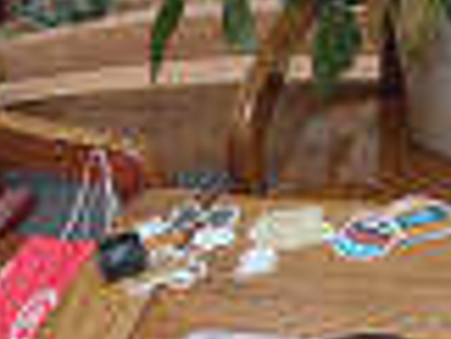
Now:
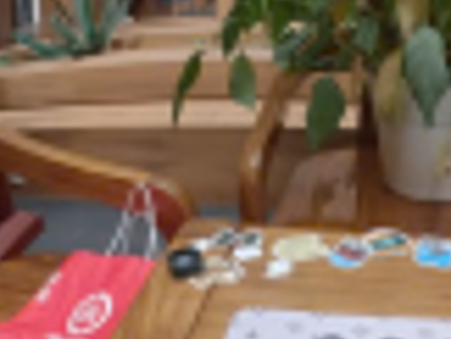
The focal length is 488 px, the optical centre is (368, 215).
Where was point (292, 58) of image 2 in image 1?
out of view
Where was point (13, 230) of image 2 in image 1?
[3, 211]
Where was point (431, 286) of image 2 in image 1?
out of view
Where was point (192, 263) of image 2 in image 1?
[130, 257]
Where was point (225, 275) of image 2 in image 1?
[175, 273]
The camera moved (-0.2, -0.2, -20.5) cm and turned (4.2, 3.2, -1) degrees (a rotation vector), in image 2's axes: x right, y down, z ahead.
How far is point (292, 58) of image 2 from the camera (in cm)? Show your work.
Same point in image 1: out of view, so can't triangulate
Estimated depth: about 93.5 cm
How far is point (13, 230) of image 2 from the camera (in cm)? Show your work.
Same point in image 1: (3, 211)
Lens distortion: too large to triangulate
Estimated depth: about 141.1 cm
